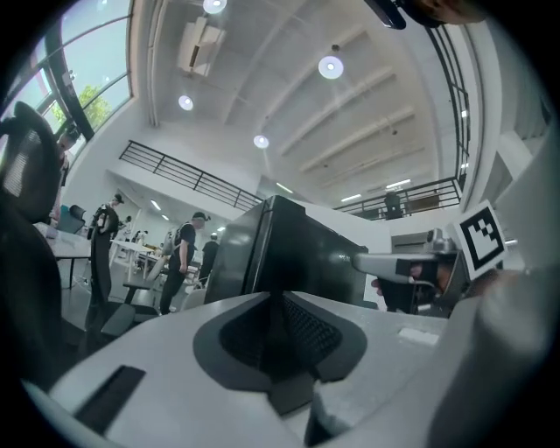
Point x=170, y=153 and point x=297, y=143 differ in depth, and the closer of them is point x=170, y=153.
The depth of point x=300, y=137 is 5.04 meters.
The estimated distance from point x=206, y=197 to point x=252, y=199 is 1.80 meters.
